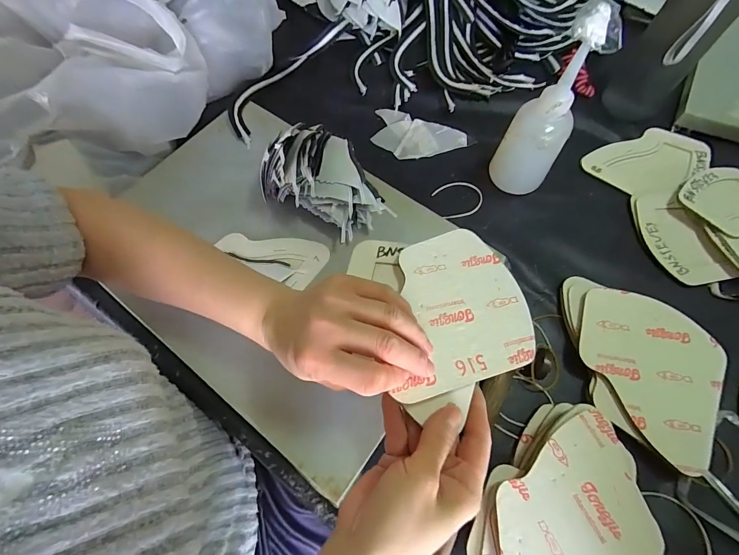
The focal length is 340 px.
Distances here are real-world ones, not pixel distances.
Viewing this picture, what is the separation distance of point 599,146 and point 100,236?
55.3cm

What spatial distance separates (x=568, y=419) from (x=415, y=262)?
0.184 meters

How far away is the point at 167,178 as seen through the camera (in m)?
0.428

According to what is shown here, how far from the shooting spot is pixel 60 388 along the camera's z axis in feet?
0.563

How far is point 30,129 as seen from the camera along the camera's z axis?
33.9 centimetres

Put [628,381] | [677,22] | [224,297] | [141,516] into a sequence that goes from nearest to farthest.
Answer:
1. [141,516]
2. [224,297]
3. [628,381]
4. [677,22]

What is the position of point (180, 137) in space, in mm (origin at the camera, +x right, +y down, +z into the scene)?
(-235, -174, 426)

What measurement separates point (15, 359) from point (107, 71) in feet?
1.043

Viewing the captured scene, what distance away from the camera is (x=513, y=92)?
47.3 cm

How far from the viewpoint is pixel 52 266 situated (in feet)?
0.803

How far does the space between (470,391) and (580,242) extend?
0.251 m

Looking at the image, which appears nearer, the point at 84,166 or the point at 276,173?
the point at 276,173

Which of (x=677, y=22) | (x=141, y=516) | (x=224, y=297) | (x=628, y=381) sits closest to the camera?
(x=141, y=516)

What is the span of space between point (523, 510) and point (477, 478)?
0.084 meters

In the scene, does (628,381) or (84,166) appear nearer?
(628,381)

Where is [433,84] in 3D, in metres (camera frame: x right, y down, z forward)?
(0.092, -0.275, 0.489)

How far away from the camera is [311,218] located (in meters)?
0.393

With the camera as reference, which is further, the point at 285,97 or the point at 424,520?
the point at 285,97

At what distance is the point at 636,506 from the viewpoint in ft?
0.862

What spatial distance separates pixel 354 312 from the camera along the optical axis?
222 millimetres

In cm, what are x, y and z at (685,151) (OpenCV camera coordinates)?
(39.5, -15.7, 42.9)

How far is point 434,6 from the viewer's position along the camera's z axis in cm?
52.2

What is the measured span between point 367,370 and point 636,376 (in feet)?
0.906
